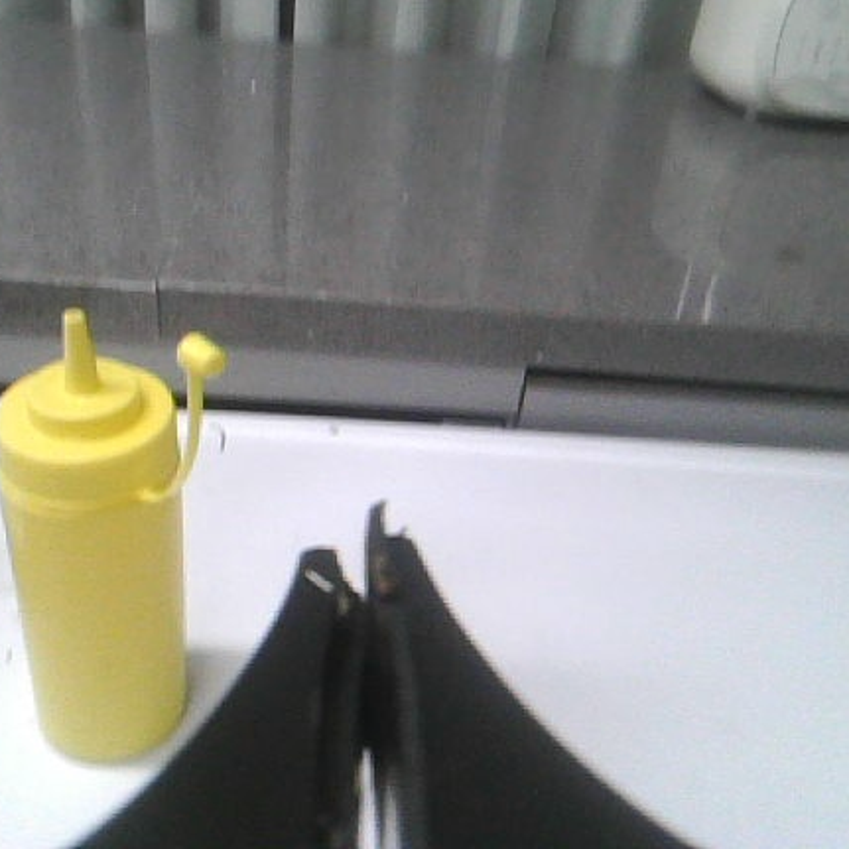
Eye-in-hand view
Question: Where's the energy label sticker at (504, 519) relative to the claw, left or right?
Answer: I don't see an energy label sticker.

Question: Give a pixel on the bottle, and its distance along the optical axis in cm.
Answer: (95, 564), 33.3 cm

